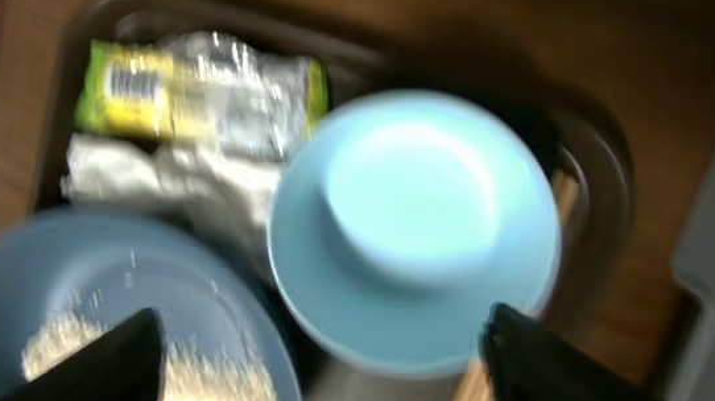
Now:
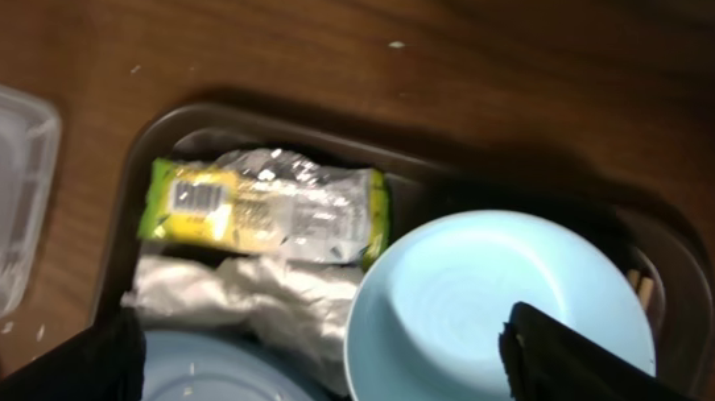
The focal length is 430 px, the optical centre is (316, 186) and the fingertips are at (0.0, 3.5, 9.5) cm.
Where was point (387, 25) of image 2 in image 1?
out of view
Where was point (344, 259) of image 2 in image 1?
[279, 149]
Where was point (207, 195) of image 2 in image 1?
[143, 81]
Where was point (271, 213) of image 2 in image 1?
[207, 102]
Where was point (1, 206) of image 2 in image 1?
out of view
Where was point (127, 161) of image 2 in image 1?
[63, 45]
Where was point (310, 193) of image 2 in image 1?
[247, 81]
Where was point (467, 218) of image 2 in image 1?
[393, 108]
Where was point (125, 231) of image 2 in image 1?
[63, 118]
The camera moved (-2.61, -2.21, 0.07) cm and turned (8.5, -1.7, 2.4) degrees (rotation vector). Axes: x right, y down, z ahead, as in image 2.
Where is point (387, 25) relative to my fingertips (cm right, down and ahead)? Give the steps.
Same point in image 1: out of view, so can't triangulate
Estimated depth ~ 22.8 cm
Right of the camera = (x - centre x) * depth / focal length = (387 - 316) * 22.8 / 430 = 3.8 cm
Down from the camera = (y - centre y) * depth / focal length = (25 - 186) * 22.8 / 430 = -8.5 cm
From the fingertips = (right, down, depth) - fingertips = (3.8, -8.5, 22.8) - (0.0, 3.5, 9.5) = (3.8, -12.0, 13.3) cm
Would closing now pinch that exact spot? no
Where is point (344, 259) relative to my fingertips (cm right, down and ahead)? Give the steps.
Same point in image 1: (279, 149)
Lens distortion: small
Corrected for the turn = (279, 149) rotated by (-8.5, 1.7, -2.4) degrees = (292, 214)
Disparity in x = 292 - 344 = -52 px
Pixels from centre = 292 - 316 = -24 px
Depth = (focal length * move right - pixels from centre * move ahead) / disparity = (430 * (-2.61) - (-24) * 0.07) / (-52) = (-1122.3 - (-1.68)) / (-52) = -1120.62 / (-52) = 21.6 cm
Right of the camera = (x - centre x) * depth / focal length = (344 - 316) * 21.6 / 430 = 1.4 cm
Down from the camera = (y - centre y) * depth / focal length = (259 - 186) * 21.6 / 430 = 3.7 cm
From the fingertips = (right, down, depth) - fingertips = (1.4, 3.7, 21.6) - (0.0, 3.5, 9.5) = (1.4, 0.2, 12.1) cm
Would closing now pinch that exact spot? no
